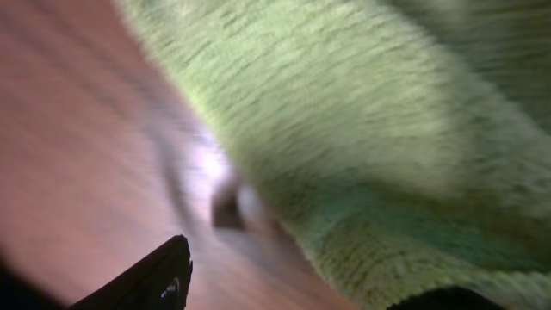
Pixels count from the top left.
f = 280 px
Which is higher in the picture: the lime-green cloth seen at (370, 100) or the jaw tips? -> The lime-green cloth seen at (370, 100) is higher in the picture.
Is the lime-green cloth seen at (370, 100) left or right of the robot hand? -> Right, no doubt.
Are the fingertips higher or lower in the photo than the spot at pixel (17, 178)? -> In the photo, the fingertips appear lower than the spot at pixel (17, 178).
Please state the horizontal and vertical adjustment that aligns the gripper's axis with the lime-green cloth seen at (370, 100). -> The gripper should go 3.1 cm right and 5.0 cm up.
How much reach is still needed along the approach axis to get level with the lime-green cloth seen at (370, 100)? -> Approximately 1.7 cm.
